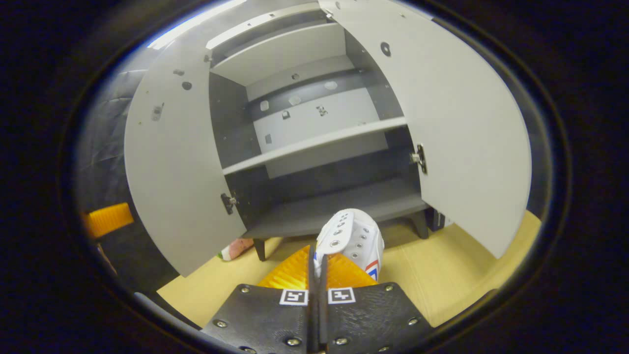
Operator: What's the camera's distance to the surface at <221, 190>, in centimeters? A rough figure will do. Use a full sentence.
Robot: The camera is separated from the surface at <221, 190> by 35 centimeters.
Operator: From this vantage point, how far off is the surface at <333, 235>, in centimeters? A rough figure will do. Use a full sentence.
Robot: Measured from the camera, the surface at <333, 235> is 14 centimeters away.
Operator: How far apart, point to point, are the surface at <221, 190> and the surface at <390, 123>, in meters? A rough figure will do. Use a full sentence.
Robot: The distance of the surface at <221, 190> from the surface at <390, 123> is about 0.42 meters.
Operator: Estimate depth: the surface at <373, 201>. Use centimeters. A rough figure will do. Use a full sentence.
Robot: The distance between the lens and the surface at <373, 201> is 36 centimeters.
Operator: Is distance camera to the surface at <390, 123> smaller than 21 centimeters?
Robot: no
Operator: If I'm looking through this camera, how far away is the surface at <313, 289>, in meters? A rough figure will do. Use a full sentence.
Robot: From the lens, the surface at <313, 289> is about 0.07 meters away.
